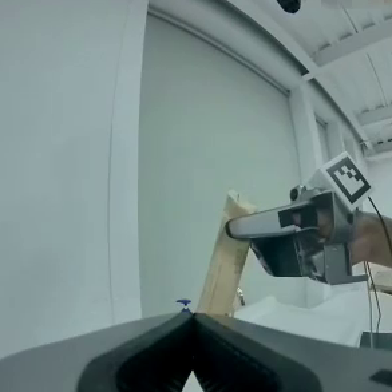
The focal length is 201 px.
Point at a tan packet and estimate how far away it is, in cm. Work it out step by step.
Pixel: (223, 266)
Opposite edges: (214, 252), (245, 261)
Size in the image = √((245 - 214)² + (261 - 252)²) = 32 px
Real size ≈ 4.0 cm
Distance = focal length × real size / size in the image = 201 × 4.0 / 32 = 25.1 cm
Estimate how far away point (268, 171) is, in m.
1.352
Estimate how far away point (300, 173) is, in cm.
165.5
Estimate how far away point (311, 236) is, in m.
0.213
